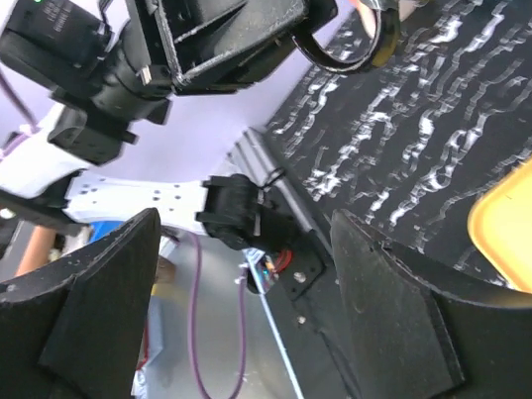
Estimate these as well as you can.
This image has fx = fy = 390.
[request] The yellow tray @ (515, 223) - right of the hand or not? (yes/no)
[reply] Yes
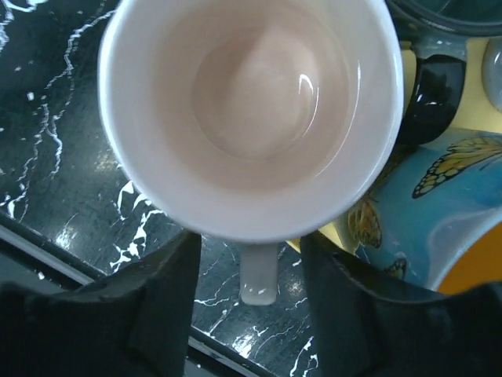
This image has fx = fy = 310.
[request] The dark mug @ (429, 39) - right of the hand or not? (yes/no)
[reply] Yes
